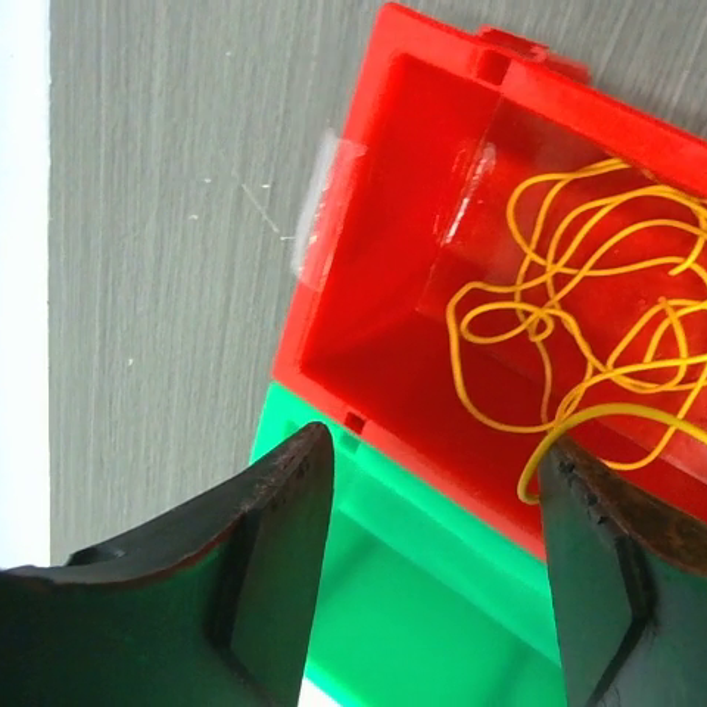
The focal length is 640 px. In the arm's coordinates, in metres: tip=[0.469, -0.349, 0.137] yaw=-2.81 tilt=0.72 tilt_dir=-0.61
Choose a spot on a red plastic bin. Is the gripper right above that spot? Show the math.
Red plastic bin: at (480, 114)
Spot straight below the gripper: (565, 329)
Gap right in the image ~ -0.030 m
Gap up in the image ~ 0.076 m
Image right, in the arm's axes = (cos(yaw), sin(yaw)) = (cos(-2.81), sin(-2.81)) = (-0.946, -0.326)
Image up, in the arm's axes = (-sin(yaw), cos(yaw)) = (0.326, -0.946)
Move = gap right * image right + gap up * image up = -0.030 * (-0.946, -0.326) + 0.076 * (0.326, -0.946) = (0.053, -0.062) m
New position = tip + move = (0.469, -0.349) + (0.053, -0.062) = (0.522, -0.411) m
Distance to move = sqrt(0.053**2 + (-0.062)**2) = 0.082 m
Lined up (within 0.02 m)? 0.082 >= 0.02, so no
